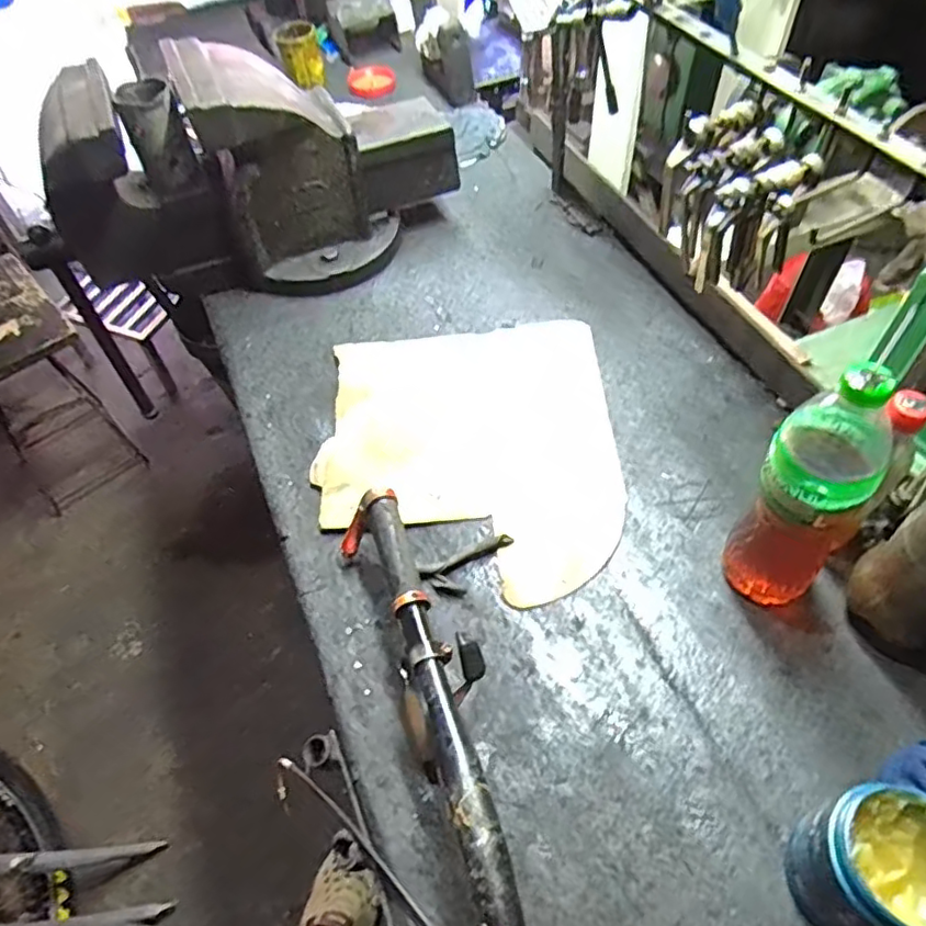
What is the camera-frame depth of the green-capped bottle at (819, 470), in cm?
54.7
